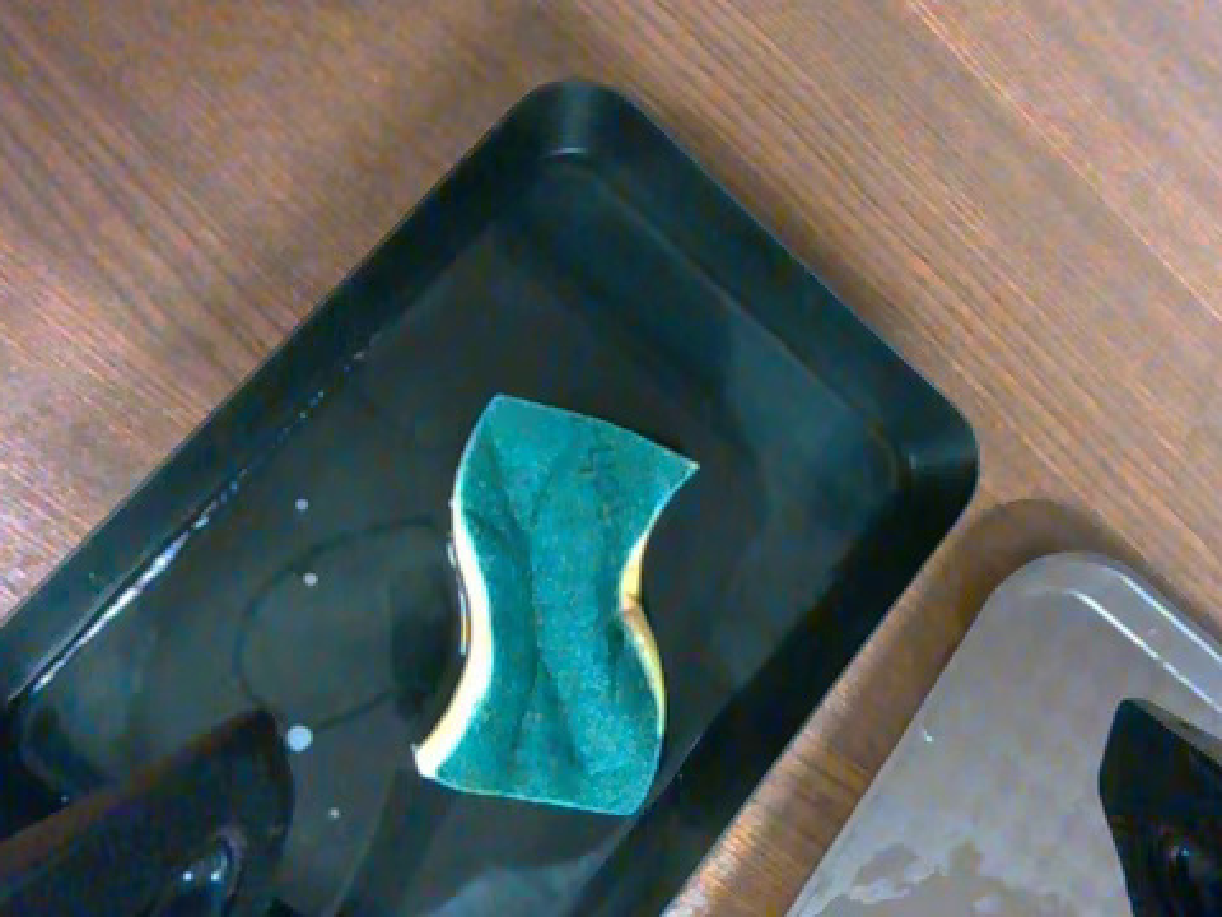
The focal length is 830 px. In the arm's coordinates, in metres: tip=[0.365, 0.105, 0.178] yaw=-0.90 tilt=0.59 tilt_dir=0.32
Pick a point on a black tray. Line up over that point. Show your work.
Black tray: pixel (579, 284)
Where the gripper would land: (581, 624)
Error right in the image: about -0.001 m
Error up in the image: about 0.113 m
Image right, in the arm's axes = (cos(yaw), sin(yaw)) = (cos(-0.90), sin(-0.90)) = (0.622, -0.783)
Image up, in the arm's axes = (-sin(yaw), cos(yaw)) = (0.783, 0.622)
Move = error right * image right + error up * image up = -0.001 * (0.622, -0.783) + 0.113 * (0.783, 0.622) = (0.088, 0.071) m
New position = tip + move = (0.365, 0.105) + (0.088, 0.071) = (0.453, 0.176) m
Length of the move = sqrt(0.088^2 + 0.071^2) = 0.113 m
Already lined up (within 0.02 m)? 0.113 >= 0.02, so no
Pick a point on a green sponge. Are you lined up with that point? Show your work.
Green sponge: pixel (543, 737)
Where the gripper would land: (581, 624)
Error right in the image: about -0.010 m
Error up in the image: about -0.032 m
Image right, in the arm's axes = (cos(yaw), sin(yaw)) = (cos(-0.90), sin(-0.90)) = (0.622, -0.783)
Image up, in the arm's axes = (-sin(yaw), cos(yaw)) = (0.783, 0.622)
Move = error right * image right + error up * image up = -0.010 * (0.622, -0.783) + (-0.032) * (0.783, 0.622) = (-0.031, -0.012) m
New position = tip + move = (0.365, 0.105) + (-0.031, -0.012) = (0.334, 0.093) m
Length of the move = sqrt((-0.031)^2 + (-0.012)^2) = 0.033 m
Lined up (within 0.02 m)? 0.033 >= 0.02, so no
